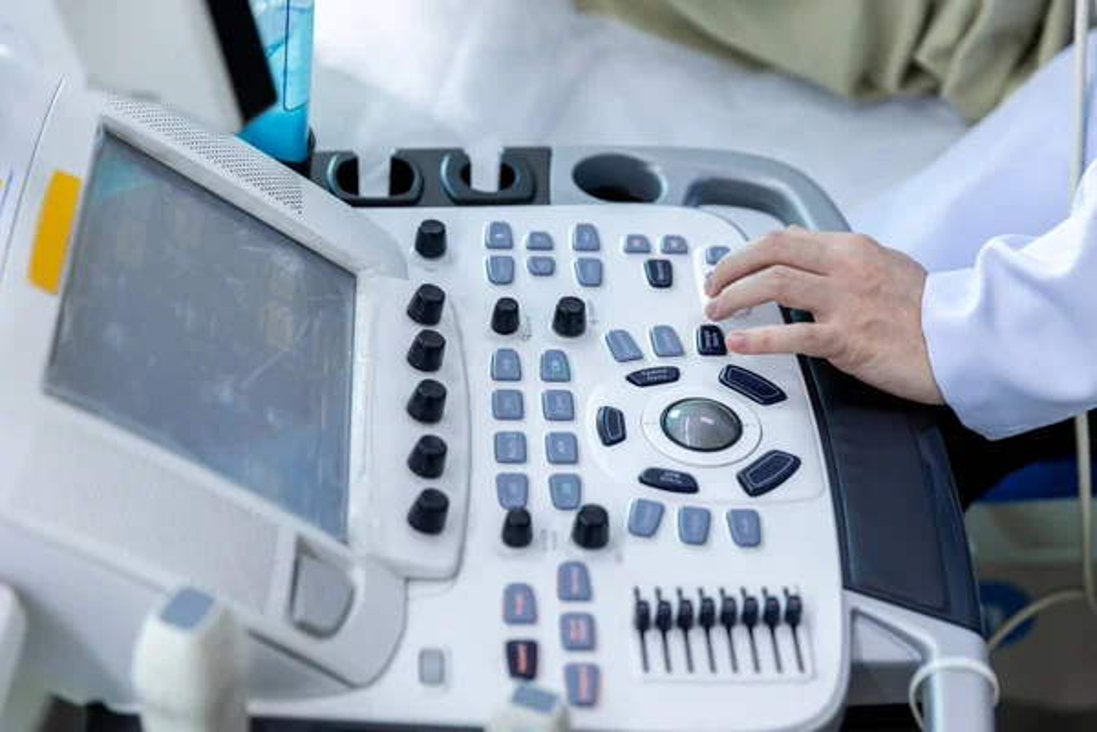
| larger physical object the yellow sticker at <53, 231> or the ultrasound monitor at <207, 335> | the ultrasound monitor |
| the slider control at <664, 624> aperture needed | 1.1cm |
| the slider control at <664, 624> longest visible dimension | 4.7cm |
| viewer distance to the slider control at <664, 624> | 115.6cm |
